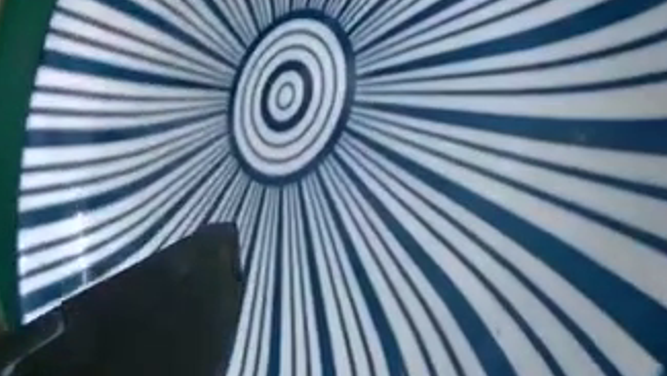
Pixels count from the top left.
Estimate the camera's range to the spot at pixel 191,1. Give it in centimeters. 20.8 cm
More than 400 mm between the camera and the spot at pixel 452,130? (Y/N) N
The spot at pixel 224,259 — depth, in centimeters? 9.9 cm
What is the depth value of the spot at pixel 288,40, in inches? 7.5 in
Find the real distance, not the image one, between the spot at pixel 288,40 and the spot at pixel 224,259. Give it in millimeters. 106 mm
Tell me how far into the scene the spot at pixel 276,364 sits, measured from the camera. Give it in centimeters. 17.7 cm
